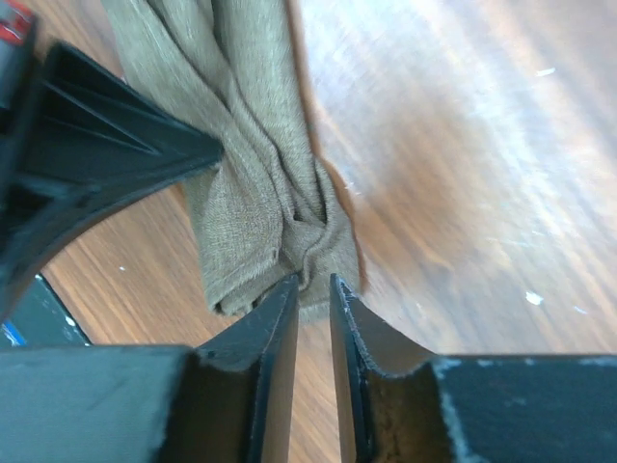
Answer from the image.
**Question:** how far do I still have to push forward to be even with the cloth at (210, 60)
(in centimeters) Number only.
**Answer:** 10.5

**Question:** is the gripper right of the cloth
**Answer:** yep

